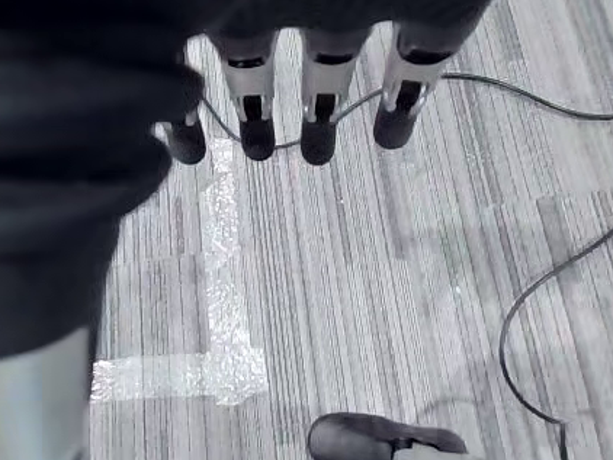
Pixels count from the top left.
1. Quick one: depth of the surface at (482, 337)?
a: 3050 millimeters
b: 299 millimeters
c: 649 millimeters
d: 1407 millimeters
c
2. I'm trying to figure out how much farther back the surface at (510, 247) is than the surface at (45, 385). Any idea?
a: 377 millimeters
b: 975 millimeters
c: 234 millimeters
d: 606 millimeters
d
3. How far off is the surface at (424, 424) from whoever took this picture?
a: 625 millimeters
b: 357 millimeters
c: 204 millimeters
a
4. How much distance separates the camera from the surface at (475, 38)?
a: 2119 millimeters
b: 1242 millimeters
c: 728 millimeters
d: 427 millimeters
c
